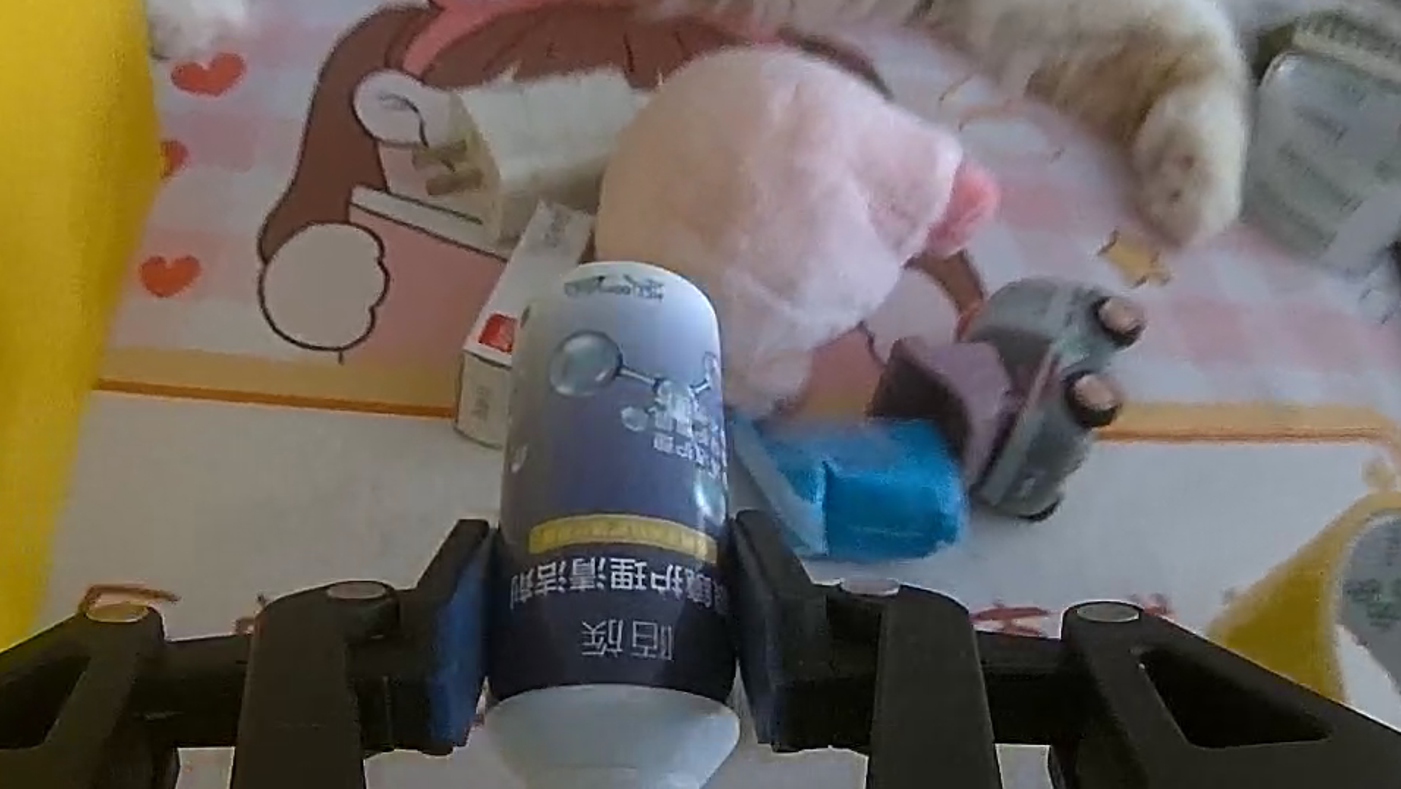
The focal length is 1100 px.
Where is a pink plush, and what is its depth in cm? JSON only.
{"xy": [764, 203], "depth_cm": 22.3}
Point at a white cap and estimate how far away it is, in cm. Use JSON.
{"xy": [613, 745], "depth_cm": 11.4}
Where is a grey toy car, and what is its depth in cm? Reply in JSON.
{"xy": [1029, 393], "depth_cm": 23.9}
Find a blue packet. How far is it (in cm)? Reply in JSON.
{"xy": [866, 489], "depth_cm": 23.0}
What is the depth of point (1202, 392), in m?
0.30
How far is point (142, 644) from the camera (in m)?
0.09
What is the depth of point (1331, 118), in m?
0.37
